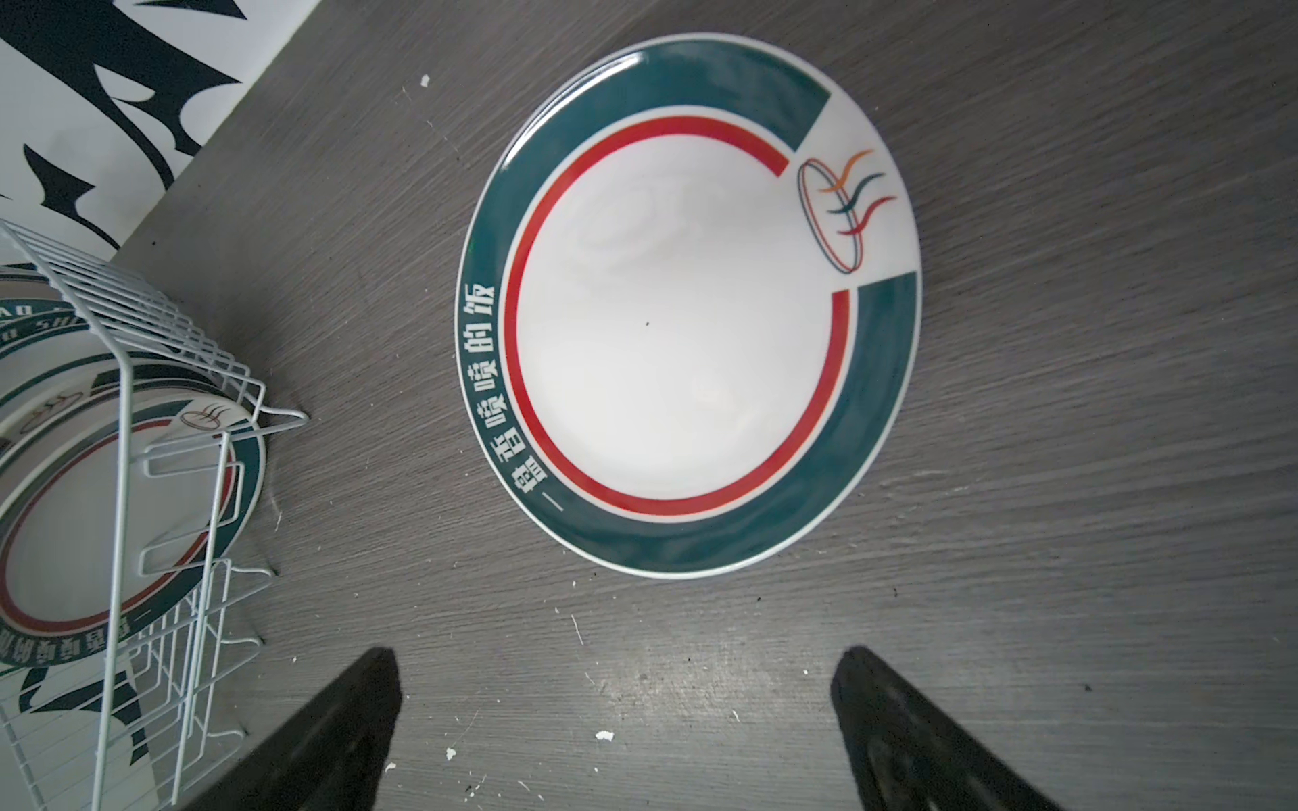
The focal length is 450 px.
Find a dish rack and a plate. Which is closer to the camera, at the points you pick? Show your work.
Dish rack: at (159, 707), depth ≈ 55.2 cm
Plate: at (687, 291), depth ≈ 19.8 cm
Compare the depths: 19.8 < 55.2
Closer: plate
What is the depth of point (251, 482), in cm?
39.2
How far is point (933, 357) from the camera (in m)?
0.18
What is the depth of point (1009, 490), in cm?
16.8
